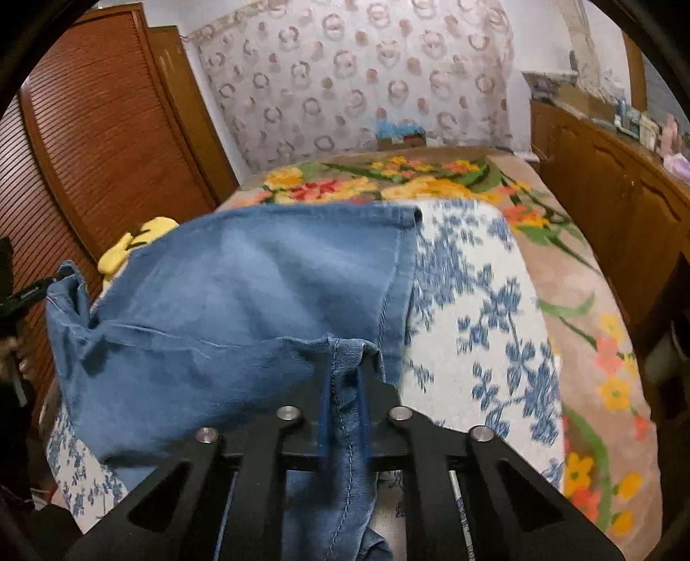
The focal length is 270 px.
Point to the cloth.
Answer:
(474,302)

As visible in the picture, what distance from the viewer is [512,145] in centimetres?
143.2

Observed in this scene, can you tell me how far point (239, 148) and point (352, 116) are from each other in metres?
1.003

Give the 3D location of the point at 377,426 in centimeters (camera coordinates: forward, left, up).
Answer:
(7.7, -1.2, -4.0)

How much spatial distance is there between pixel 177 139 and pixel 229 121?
1.032 meters

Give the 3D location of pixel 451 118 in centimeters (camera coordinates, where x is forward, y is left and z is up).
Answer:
(145.8, -76.5, 122.1)

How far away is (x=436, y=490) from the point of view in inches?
1.97

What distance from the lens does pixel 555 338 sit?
0.362 m

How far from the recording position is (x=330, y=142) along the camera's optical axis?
71.30 inches

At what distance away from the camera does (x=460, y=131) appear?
58.99 inches

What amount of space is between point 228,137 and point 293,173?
1190mm

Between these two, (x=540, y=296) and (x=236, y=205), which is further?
(x=236, y=205)

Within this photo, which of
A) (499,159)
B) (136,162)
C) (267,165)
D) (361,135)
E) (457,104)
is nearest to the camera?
(136,162)

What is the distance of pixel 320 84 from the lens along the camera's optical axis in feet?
4.865

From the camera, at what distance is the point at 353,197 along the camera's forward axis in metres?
0.965

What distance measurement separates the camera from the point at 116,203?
76.1 centimetres

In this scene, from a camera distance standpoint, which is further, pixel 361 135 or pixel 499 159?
pixel 361 135

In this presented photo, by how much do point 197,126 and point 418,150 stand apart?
1.572m
